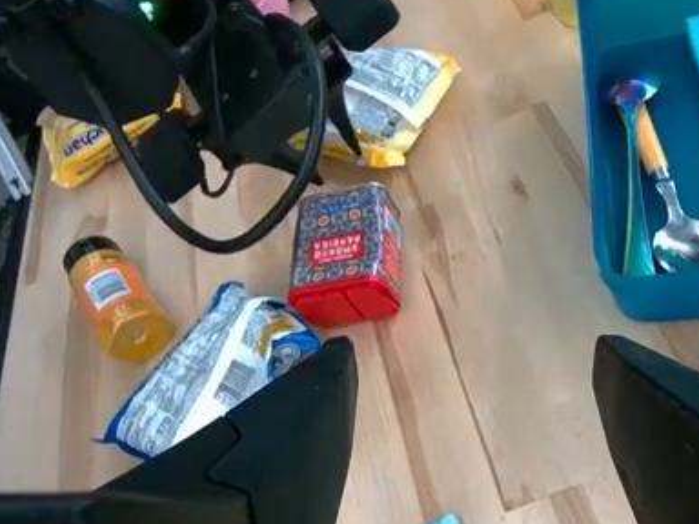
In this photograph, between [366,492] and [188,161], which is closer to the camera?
[366,492]

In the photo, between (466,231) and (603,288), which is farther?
(466,231)

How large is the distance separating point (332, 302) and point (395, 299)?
0.132ft

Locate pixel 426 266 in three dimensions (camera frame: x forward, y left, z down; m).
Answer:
(0.406, -0.054, 0.003)

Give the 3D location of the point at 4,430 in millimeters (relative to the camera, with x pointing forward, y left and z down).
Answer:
(492, 261, 130)

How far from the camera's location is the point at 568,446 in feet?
1.003

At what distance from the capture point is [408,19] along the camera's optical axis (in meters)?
0.560

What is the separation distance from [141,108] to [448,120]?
0.258 m

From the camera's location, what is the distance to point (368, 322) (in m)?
0.402

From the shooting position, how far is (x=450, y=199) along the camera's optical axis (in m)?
0.427

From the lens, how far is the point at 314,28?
358mm

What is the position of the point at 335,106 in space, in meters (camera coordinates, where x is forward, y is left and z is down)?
(0.386, 0.007, -0.099)

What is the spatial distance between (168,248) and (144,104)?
0.261 metres

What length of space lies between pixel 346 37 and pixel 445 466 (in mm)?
250

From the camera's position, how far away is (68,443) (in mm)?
458

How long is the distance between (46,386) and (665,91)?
517mm

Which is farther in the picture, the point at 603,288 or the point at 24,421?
the point at 24,421

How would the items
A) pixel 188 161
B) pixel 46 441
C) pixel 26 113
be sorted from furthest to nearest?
pixel 26 113 → pixel 46 441 → pixel 188 161

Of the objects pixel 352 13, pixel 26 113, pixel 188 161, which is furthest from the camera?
pixel 26 113

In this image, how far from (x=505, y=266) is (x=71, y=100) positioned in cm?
25.4

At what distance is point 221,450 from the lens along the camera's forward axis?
2.71 inches

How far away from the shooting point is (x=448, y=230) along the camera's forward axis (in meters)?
0.414

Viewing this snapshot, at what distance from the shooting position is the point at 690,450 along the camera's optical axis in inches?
2.96
